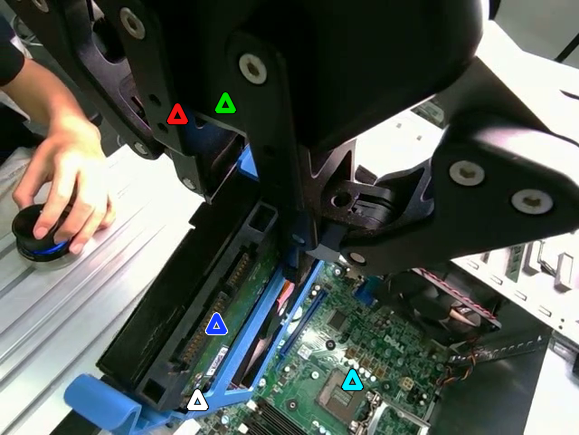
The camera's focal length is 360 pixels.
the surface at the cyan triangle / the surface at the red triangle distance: 0.37 metres.
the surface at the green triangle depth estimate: 0.09 metres.
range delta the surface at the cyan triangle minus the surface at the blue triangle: 0.28 metres.
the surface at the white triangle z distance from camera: 0.13 metres.
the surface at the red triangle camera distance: 0.09 metres.
